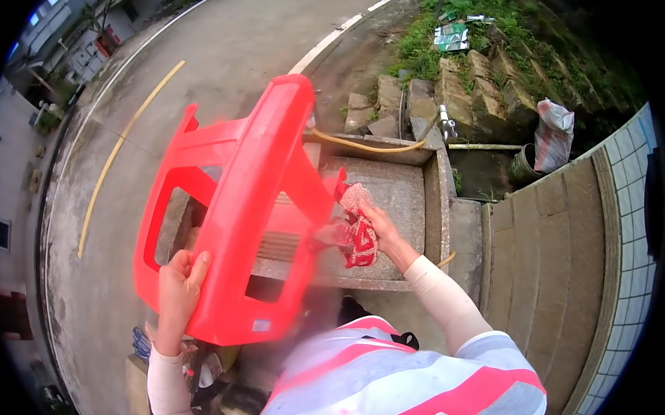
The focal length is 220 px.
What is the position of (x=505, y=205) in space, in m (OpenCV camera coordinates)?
(1.135, -0.007, 1.142)

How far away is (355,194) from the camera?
0.472m

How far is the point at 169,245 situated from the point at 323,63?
2.725 meters

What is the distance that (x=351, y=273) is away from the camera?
83.9 centimetres

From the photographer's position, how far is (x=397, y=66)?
2127 millimetres

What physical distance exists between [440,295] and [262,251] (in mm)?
595

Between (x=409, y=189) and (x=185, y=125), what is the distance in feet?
3.025

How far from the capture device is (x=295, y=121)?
0.364m

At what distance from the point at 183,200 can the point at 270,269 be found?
429 millimetres

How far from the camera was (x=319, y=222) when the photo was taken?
47.4 cm

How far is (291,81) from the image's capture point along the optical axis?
1.172ft

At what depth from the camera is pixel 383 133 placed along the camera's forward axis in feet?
6.334

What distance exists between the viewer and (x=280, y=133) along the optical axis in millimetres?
333

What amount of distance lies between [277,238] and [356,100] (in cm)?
197.4

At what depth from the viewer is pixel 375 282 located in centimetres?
71.8

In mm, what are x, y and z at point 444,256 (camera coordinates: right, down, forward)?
(417, 181, 743)

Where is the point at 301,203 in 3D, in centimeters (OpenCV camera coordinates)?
(-5.8, -0.8, 41.5)
